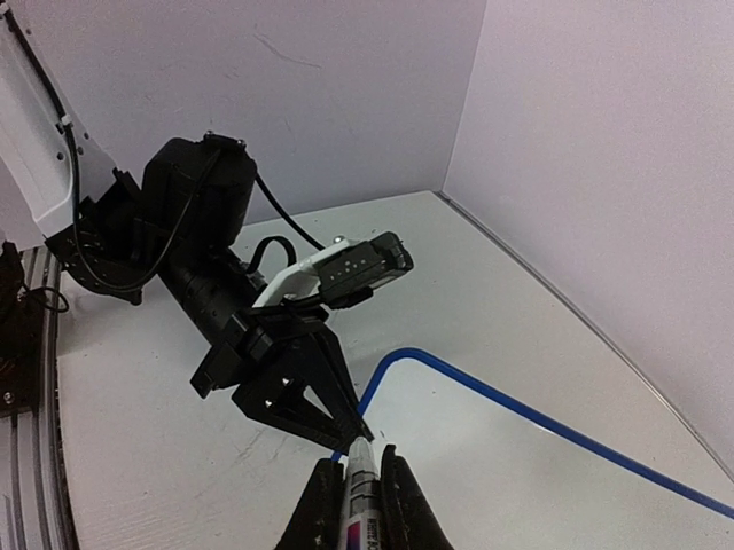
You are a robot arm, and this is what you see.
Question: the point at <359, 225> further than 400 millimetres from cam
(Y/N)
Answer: Y.

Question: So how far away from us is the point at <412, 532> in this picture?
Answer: 60 millimetres.

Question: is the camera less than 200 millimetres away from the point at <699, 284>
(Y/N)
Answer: N.

